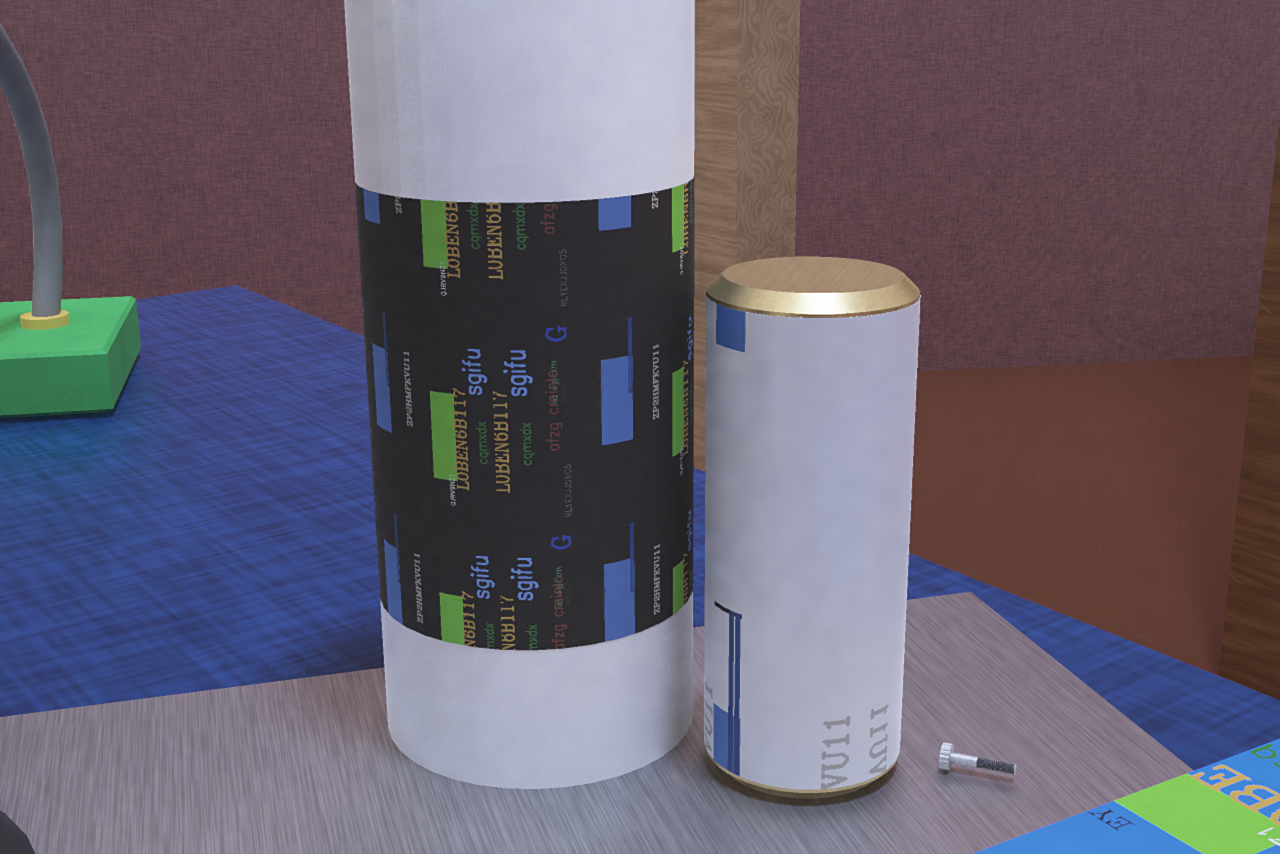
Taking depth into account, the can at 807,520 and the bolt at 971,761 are 89 mm apart.
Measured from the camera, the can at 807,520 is 386 mm away.
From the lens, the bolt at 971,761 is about 423 mm away.
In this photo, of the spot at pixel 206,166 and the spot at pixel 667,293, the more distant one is the spot at pixel 206,166.
